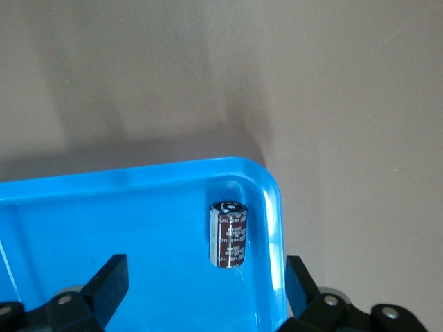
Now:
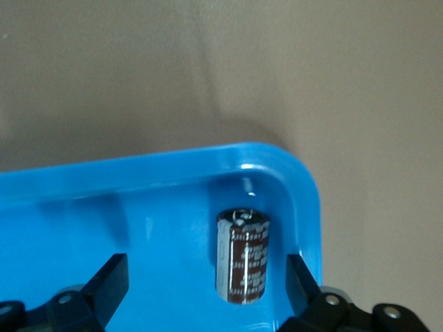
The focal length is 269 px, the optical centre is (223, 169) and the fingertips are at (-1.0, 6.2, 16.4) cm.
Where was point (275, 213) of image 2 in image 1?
[251, 205]
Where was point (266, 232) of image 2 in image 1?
[244, 217]
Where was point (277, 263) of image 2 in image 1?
[254, 241]
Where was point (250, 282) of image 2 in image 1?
[232, 252]
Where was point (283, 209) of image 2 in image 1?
[256, 202]
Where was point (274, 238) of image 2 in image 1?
[251, 223]
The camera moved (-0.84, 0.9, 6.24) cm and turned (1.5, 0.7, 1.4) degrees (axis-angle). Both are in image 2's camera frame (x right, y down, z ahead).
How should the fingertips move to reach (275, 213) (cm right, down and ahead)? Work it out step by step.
Match in image 1: (251, 205)
Lens distortion: small
With the camera's turn undone = (251, 205) rotated by (-1.5, -0.7, -1.4) degrees = (249, 211)
Shift in x = 249 − 275 = -26 px
Pixels from centre = 249 − 223 = 26 px
Depth = (focal length × move right − pixels from centre × move ahead) / shift = (269 × (-0.84) − 26 × 6.24) / (-26) = (-225.96 − 162.24) / (-26) = -388.2 / (-26) = 14.9 cm
Right of the camera = (x − centre x) × depth / focal length = (275 − 223) × 14.9 / 269 = 2.9 cm
Down from the camera = (y − centre y) × depth / focal length = (213 − 169) × 14.9 / 269 = 2.4 cm
From the fingertips = (right, down, depth) − fingertips = (2.9, 2.4, 14.9) − (-1.0, 6.2, 16.4) = (3.9, -3.8, -1.5) cm
Between the fingers? no
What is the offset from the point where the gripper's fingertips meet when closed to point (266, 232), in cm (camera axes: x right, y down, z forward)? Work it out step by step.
Match in image 1: (244, 217)
Lens distortion: small
With the camera's turn undone = (244, 217) rotated by (-1.5, -0.7, -1.4) degrees = (242, 224)
Shift in x = 242 − 266 = -24 px
Pixels from centre = 242 − 223 = 19 px
Depth = (focal length × move right − pixels from centre × move ahead) / shift = (269 × (-0.84) − 19 × 6.24) / (-24) = (-225.96 − 118.56) / (-24) = -344.52 / (-24) = 14.4 cm
Right of the camera = (x − centre x) × depth / focal length = (266 − 223) × 14.4 / 269 = 2.3 cm
Down from the camera = (y − centre y) × depth / focal length = (232 − 169) × 14.4 / 269 = 3.4 cm
From the fingertips = (right, down, depth) − fingertips = (2.3, 3.4, 14.4) − (-1.0, 6.2, 16.4) = (3.3, -2.8, -2.0) cm
Between the fingers? no
